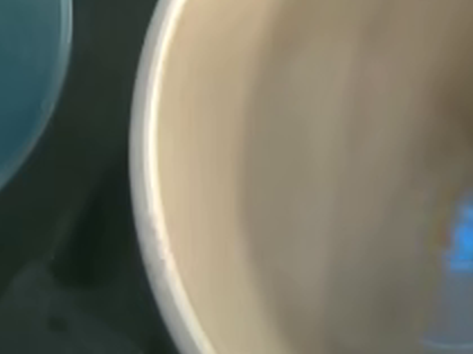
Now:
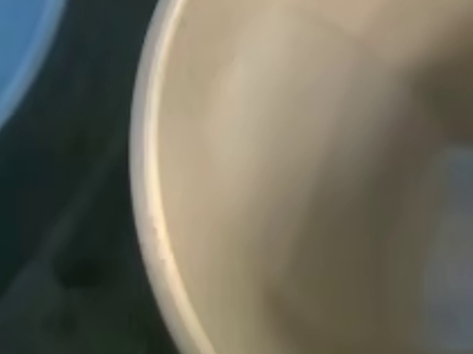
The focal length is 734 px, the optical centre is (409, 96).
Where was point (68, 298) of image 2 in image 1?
on the gripper
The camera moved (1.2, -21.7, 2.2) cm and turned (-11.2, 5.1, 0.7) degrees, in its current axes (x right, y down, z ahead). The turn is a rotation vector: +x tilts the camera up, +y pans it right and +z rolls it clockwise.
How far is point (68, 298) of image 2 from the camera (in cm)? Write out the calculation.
Same point in image 1: it moves with the camera, so can't triangulate
Depth ≈ 7.6 cm
